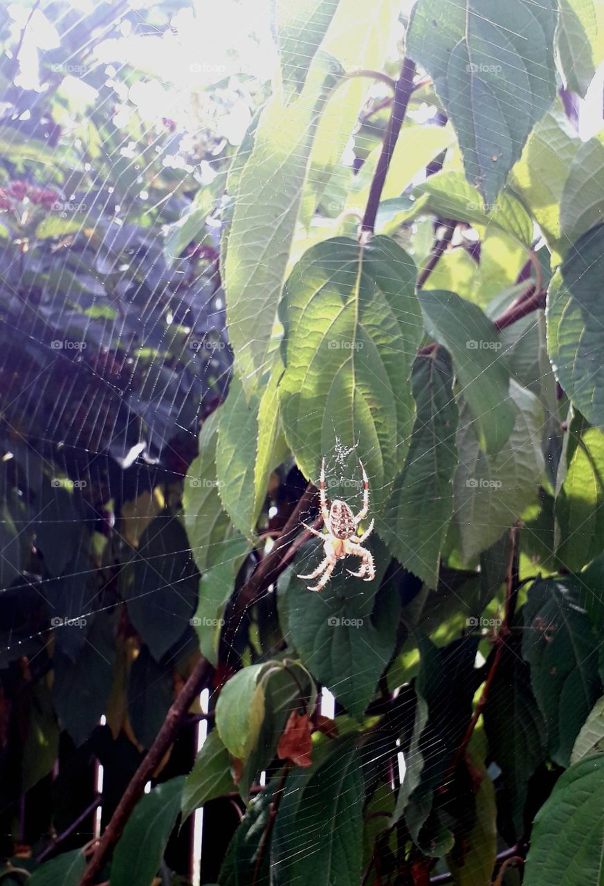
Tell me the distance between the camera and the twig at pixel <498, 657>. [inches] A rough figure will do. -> Roughly 16 inches
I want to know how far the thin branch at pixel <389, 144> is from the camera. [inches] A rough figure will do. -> Roughly 14 inches
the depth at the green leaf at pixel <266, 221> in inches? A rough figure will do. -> Roughly 14 inches
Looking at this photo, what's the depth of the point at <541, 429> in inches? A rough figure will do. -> Roughly 16 inches
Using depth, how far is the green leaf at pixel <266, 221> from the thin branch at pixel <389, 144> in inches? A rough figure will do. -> Roughly 2 inches
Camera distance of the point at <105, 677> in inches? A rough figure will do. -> Roughly 20 inches
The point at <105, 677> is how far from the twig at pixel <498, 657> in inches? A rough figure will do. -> Roughly 8 inches
